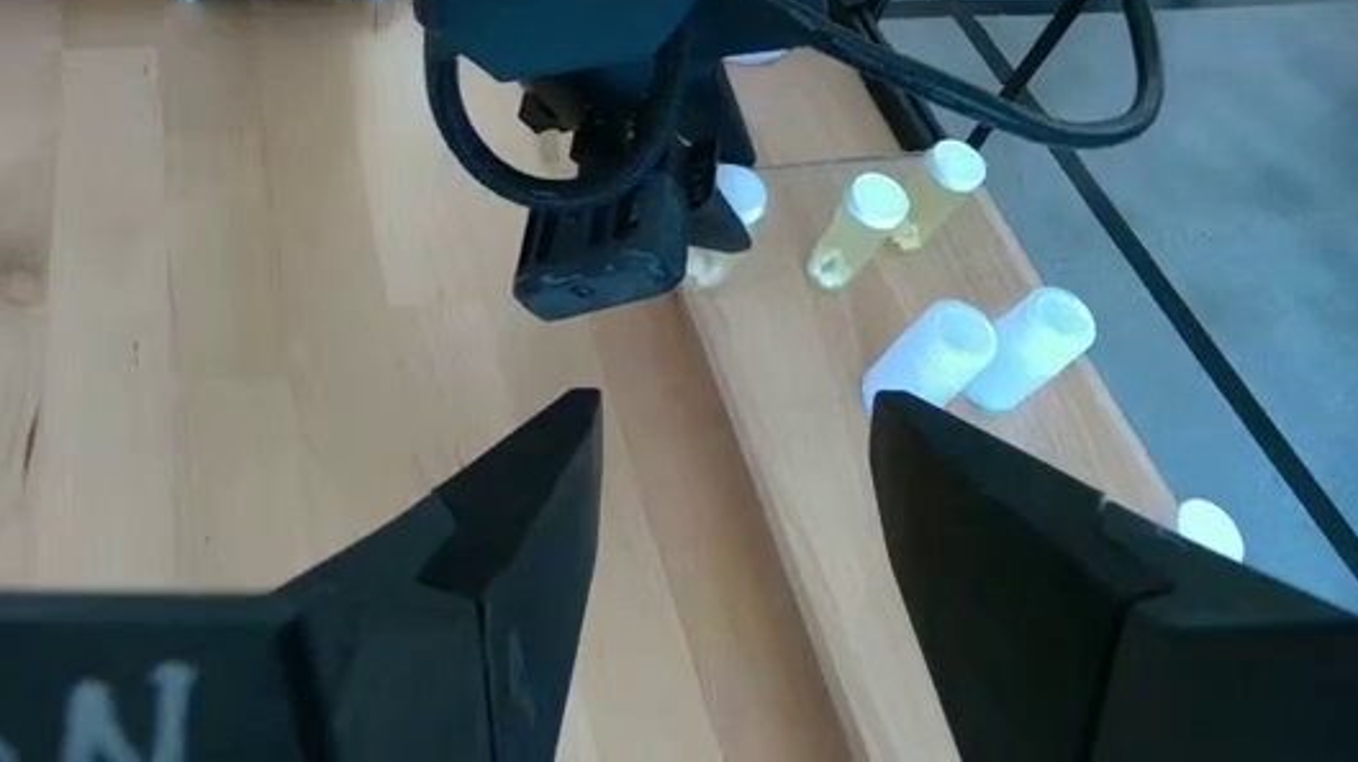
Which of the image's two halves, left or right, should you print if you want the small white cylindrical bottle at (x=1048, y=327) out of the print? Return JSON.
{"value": "left"}
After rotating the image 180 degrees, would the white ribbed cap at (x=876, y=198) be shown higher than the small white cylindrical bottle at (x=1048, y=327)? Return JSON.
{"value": "no"}
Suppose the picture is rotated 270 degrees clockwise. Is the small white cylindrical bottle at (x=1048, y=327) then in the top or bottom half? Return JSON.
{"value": "top"}
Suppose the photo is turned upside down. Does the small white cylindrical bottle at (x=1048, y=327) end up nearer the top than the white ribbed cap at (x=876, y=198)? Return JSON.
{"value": "yes"}
